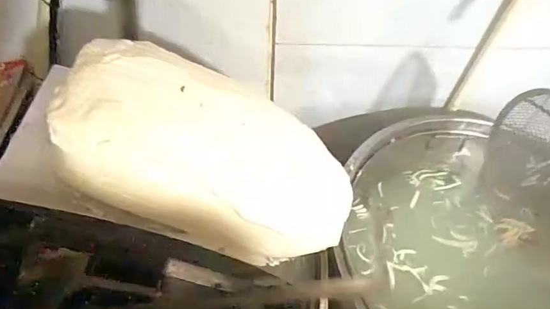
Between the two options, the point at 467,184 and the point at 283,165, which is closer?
the point at 283,165

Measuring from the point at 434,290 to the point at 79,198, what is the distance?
25.60 inches

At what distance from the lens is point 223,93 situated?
1.462ft

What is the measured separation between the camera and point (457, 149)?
2.914ft

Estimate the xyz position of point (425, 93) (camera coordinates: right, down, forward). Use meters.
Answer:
(0.317, -0.129, 0.866)

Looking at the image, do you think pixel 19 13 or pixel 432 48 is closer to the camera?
pixel 432 48

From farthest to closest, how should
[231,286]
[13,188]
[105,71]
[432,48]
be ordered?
1. [432,48]
2. [231,286]
3. [13,188]
4. [105,71]

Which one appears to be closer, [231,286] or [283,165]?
[283,165]

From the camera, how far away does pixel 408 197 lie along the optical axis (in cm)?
89.9

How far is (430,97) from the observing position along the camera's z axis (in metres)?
0.87

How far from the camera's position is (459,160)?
88.9 cm

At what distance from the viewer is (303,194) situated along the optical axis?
0.50m

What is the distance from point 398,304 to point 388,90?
1.429 feet

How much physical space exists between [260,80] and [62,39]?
0.36 meters

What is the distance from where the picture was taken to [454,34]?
0.75 m

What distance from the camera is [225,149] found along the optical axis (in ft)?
1.49

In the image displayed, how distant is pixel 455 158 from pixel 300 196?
0.54 m

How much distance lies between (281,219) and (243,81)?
395mm

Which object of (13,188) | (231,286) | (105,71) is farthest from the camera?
(231,286)

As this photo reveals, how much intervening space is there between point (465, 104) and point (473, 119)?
0.04 metres

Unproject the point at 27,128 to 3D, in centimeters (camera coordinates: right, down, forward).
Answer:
(-28.0, -2.9, 46.9)

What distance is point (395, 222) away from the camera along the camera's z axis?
2.846ft

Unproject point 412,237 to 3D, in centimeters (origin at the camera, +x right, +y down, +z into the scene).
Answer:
(28.6, 17.3, 85.3)
